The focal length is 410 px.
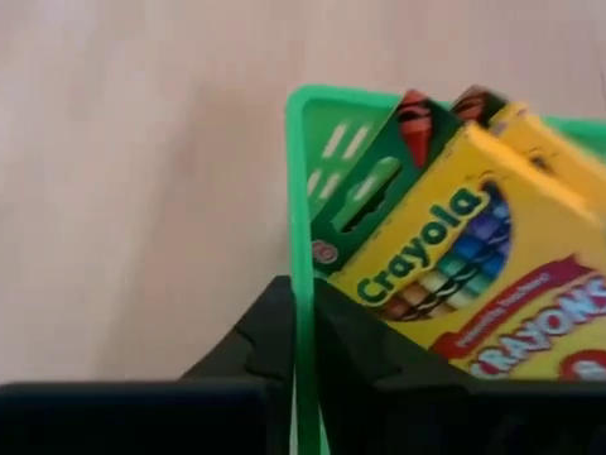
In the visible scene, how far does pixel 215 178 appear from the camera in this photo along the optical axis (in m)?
0.176

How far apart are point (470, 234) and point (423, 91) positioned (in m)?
0.121

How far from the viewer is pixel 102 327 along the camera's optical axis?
14.8cm

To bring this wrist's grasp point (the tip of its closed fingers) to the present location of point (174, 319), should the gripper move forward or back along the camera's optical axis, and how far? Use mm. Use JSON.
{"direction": "forward", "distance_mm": 44}

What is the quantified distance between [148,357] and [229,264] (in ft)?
0.151

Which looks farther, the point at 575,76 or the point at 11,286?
the point at 575,76

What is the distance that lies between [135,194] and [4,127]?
0.067 meters

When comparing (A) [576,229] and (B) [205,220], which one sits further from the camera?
(B) [205,220]

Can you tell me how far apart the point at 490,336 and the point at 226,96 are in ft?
0.482

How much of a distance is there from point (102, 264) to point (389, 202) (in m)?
0.112

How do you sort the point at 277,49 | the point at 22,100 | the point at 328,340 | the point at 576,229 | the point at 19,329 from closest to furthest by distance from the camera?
1. the point at 328,340
2. the point at 576,229
3. the point at 19,329
4. the point at 22,100
5. the point at 277,49

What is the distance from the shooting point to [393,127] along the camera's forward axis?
0.117 metres

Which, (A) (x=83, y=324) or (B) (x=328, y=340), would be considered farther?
(A) (x=83, y=324)

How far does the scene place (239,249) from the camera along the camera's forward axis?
16.7 cm

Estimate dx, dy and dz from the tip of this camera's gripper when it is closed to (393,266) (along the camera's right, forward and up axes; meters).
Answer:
(0.026, 0.012, 0.007)

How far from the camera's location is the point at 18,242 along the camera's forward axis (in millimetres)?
153

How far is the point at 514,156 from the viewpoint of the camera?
111 mm

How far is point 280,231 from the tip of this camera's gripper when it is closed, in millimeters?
66

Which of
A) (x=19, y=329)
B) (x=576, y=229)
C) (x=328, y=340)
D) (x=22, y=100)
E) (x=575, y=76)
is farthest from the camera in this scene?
(x=575, y=76)

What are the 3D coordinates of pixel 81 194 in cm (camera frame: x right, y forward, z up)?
(-9.3, 16.4, 1.4)

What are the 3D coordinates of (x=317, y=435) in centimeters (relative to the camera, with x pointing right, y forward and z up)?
(0.3, 8.6, -4.3)

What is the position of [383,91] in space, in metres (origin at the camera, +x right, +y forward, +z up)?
(0.039, 0.207, 0.067)

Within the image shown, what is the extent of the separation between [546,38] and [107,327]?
0.266m

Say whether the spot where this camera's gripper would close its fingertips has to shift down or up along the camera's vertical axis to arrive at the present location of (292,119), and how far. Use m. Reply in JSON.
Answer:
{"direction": "up", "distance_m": 0.049}

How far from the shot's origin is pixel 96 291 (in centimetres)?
15.2

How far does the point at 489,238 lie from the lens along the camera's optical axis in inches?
4.40

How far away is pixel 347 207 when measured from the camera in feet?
0.412
